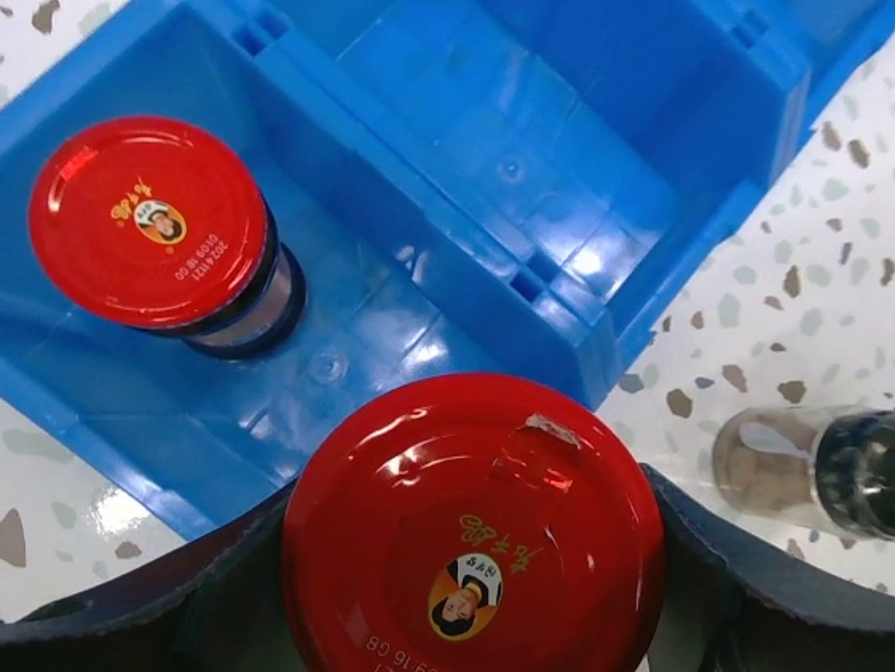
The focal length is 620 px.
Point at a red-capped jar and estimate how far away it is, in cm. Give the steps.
Location: (473, 530)
Edge pixels: (283, 561), (662, 561)
Size in the image = 662 − 283 = 379 px
True size ≈ 6.4 cm
Depth = focal length × true size ÷ size in the image = 620 × 6.4 ÷ 379 = 10.5 cm
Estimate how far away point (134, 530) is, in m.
0.303
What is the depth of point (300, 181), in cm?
31.8
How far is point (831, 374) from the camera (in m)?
0.395
